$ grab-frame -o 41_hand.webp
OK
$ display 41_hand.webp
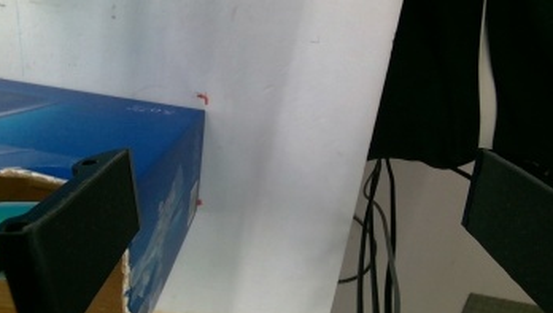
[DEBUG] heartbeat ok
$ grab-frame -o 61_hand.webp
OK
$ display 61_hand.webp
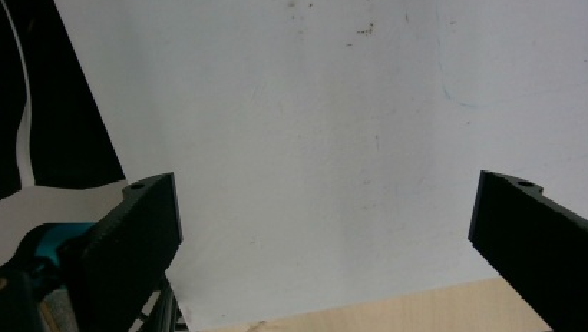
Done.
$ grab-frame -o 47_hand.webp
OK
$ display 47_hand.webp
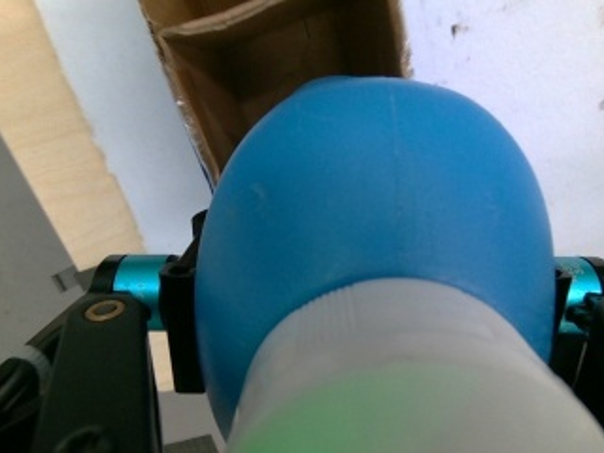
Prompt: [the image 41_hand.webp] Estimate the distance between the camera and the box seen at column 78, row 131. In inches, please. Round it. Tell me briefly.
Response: About 7in.

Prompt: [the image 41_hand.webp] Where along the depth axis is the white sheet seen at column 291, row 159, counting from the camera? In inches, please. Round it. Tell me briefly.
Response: Depth: 12in.

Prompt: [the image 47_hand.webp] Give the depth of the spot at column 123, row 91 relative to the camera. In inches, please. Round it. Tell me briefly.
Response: I'd say 13in.

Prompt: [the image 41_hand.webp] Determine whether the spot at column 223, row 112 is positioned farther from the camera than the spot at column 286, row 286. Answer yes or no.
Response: no

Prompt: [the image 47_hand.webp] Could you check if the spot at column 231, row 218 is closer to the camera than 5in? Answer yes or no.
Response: yes

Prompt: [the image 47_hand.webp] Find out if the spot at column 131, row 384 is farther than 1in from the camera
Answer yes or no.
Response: yes

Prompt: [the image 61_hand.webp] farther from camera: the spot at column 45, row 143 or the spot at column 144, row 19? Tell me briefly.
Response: It's the spot at column 45, row 143.

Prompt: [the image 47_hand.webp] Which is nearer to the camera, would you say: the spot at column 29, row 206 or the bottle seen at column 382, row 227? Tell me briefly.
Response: Should be the bottle seen at column 382, row 227.

